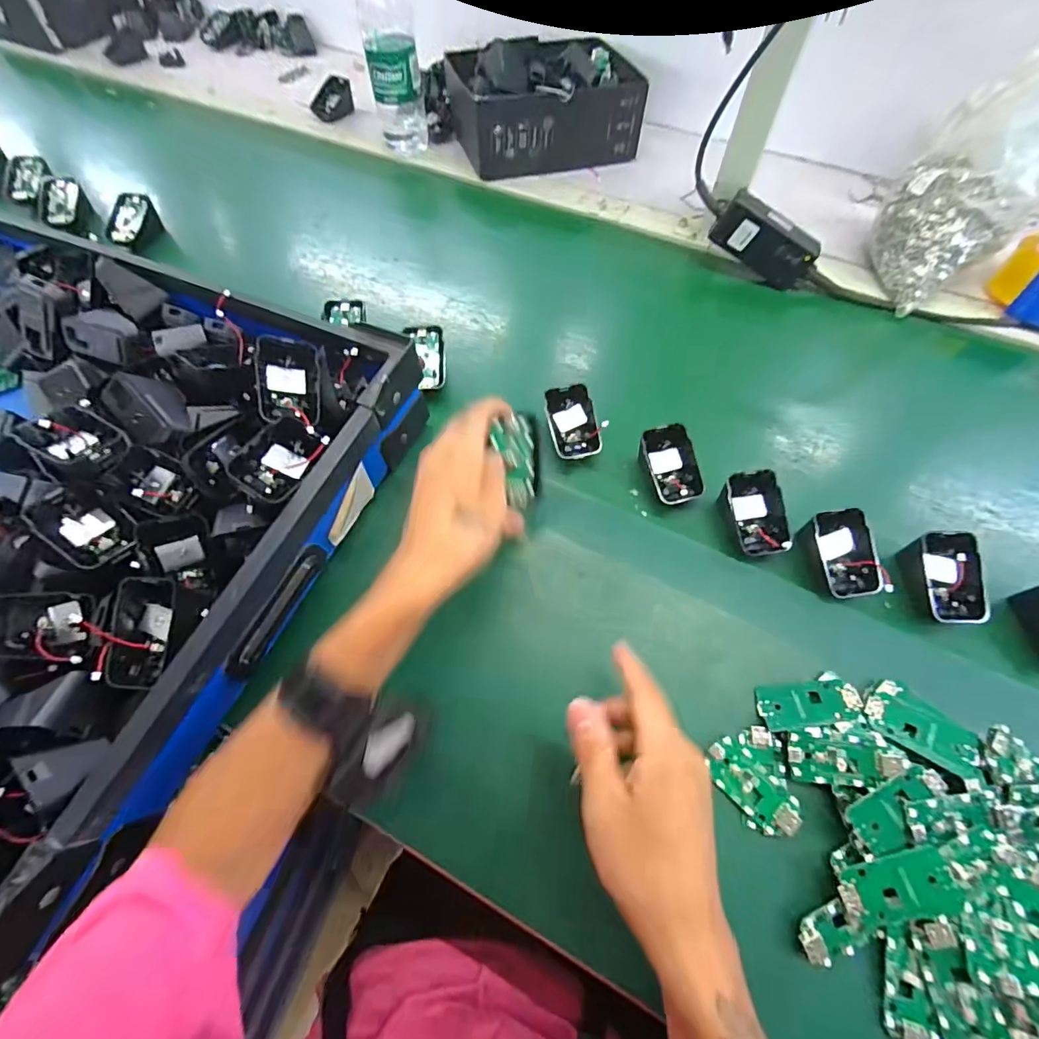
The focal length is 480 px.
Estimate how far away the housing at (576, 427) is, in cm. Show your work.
Opposite edges: (567, 386), (582, 460)
Actual size ≈ 7.0 cm
Size in pixels = √((582 − 567)² + (460 − 386)²) = 76 px
Depth = focal length × actual size / size in pixels = 480 × 7.0 / 76 = 44.2 cm
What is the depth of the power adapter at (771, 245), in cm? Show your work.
Opposite edges: (722, 211), (808, 275)
Actual size ≈ 12.0 cm
Size in pixels = √((808 − 722)² + (275 − 211)²) = 107 px
Depth = focal length × actual size / size in pixels = 480 × 12.0 / 107 = 53.8 cm
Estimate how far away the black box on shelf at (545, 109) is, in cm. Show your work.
Opposite edges: (446, 91), (648, 91)
Actual size ≈ 28.6 cm
Size in pixels = 648 − 446 = 202 px
Depth = focal length × actual size / size in pixels = 480 × 28.6 / 202 = 68.0 cm
